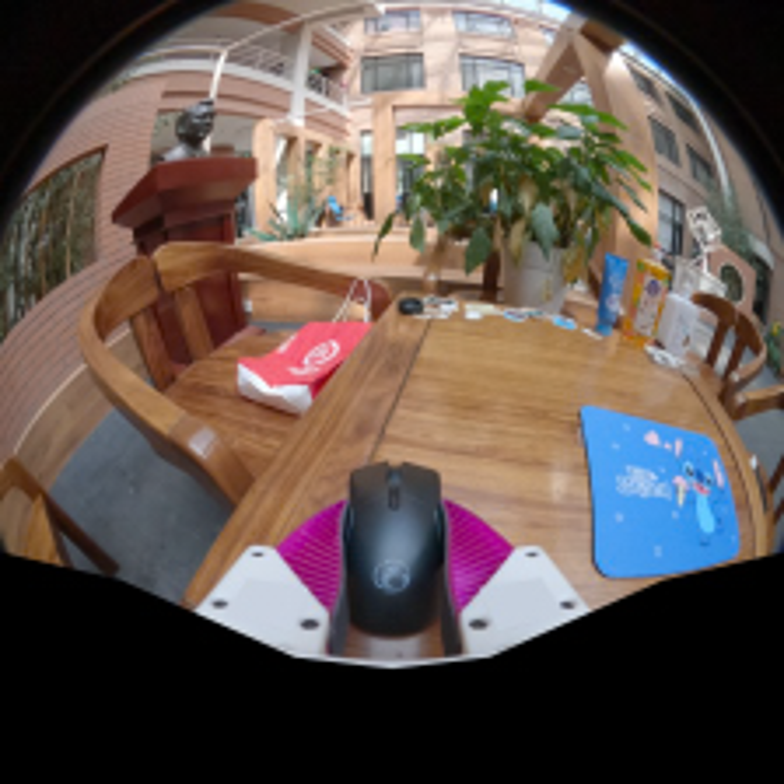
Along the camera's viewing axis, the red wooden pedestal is 0.84 m out.
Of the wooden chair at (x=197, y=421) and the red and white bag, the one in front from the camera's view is the wooden chair.
